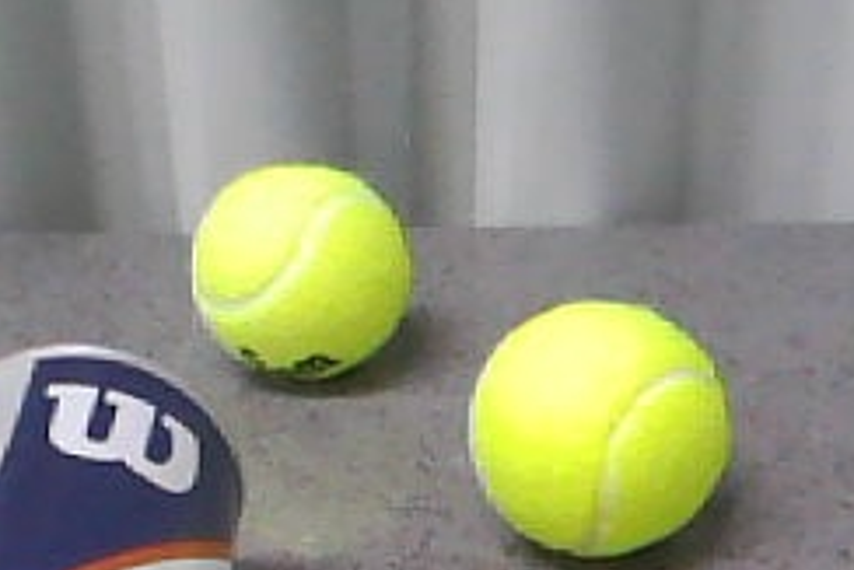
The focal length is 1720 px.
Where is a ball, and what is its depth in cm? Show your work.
Location: (603, 407)
Edge pixels: (470, 430), (729, 430)
Span in pixels = 729 - 470 = 259 px
Real span ~ 6.6 cm
Depth = focal length * real span / span in pixels = 1720 * 6.6 / 259 = 43.8 cm
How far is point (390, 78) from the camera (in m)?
0.653
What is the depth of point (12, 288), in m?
0.617
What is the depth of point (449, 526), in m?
0.470
